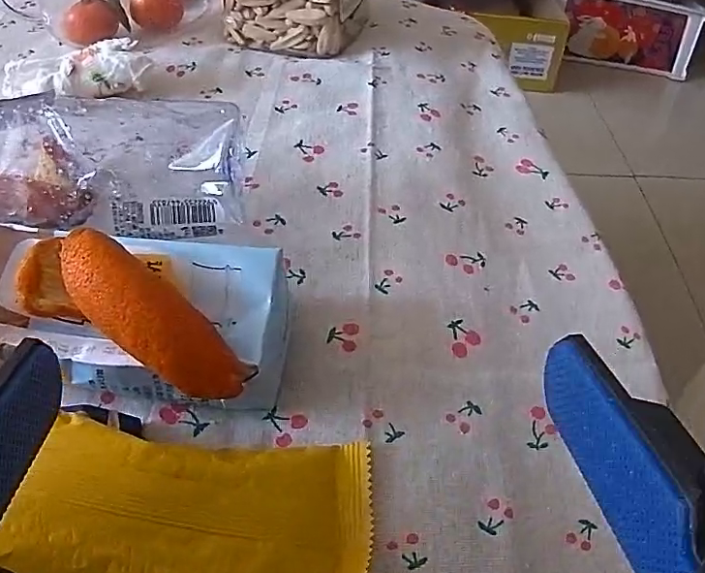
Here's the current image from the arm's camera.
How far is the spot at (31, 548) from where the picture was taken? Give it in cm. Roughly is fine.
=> approx. 13cm
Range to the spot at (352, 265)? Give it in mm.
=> approx. 253mm
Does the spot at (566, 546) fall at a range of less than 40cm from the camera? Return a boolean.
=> true
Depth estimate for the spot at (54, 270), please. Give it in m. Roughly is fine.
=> approx. 0.19m
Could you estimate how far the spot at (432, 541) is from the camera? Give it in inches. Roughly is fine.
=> approx. 7in
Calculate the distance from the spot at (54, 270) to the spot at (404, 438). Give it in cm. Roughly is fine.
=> approx. 13cm
